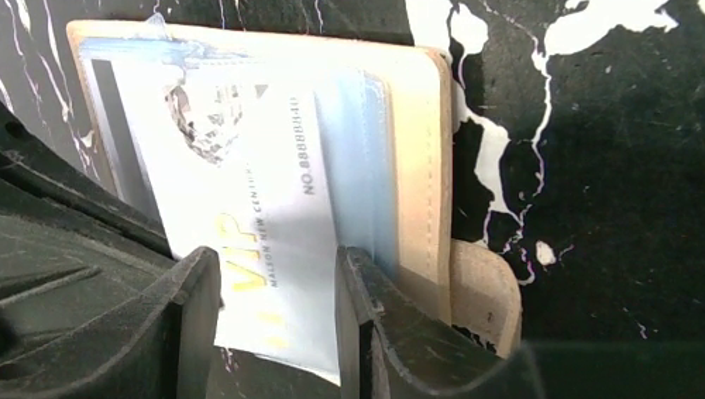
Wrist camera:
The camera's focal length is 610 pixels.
**Is the point at (446, 248) at a shallower depth than the pale plastic VIP card near (250, 196)? Yes or no?**
Yes

**Tell me the distance from the camera to the point at (427, 174). A rough figure will do.**
Around 12 centimeters

**Distance of the pale plastic VIP card near (250, 196) relative to the point at (652, 26)? A rough figure will do.**
Around 10 centimeters

